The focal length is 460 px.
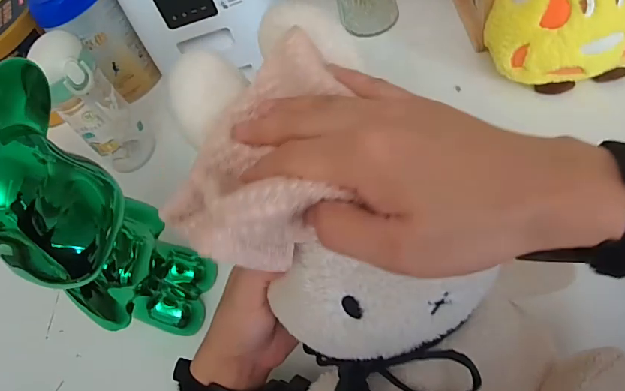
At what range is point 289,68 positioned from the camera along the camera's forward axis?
261mm

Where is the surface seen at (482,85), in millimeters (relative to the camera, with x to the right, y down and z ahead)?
(179, -113, 457)

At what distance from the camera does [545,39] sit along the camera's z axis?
364 millimetres

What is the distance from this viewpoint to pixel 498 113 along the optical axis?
0.431 metres

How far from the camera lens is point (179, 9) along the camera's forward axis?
0.454 m

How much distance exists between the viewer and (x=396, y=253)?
18.2 cm

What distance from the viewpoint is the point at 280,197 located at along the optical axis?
8.17 inches

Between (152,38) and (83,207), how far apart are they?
0.278 metres

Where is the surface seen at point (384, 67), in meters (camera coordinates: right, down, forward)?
(0.083, -0.146, 0.512)

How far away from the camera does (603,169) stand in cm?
17.0

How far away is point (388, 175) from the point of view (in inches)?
7.19

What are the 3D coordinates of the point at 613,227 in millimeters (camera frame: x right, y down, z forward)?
(123, 20, 164)

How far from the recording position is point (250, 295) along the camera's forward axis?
275 mm
